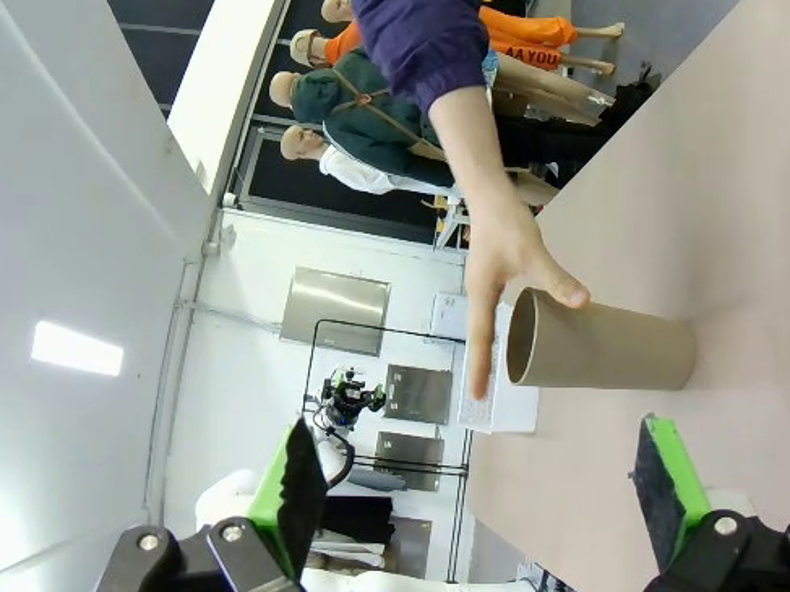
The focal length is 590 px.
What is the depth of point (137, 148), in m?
2.691
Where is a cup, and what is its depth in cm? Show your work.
Position in the image: (597, 346)
Endpoints: (595, 387), (608, 307)
Size in pixels = √((608 − 595)² + (387 − 307)²) = 81 px
Physical size ≈ 6.7 cm
Depth = focal length × physical size ÷ size in pixels = 590 × 6.7 ÷ 81 = 48.8 cm
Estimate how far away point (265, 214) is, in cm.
449.2
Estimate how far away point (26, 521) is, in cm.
187.8
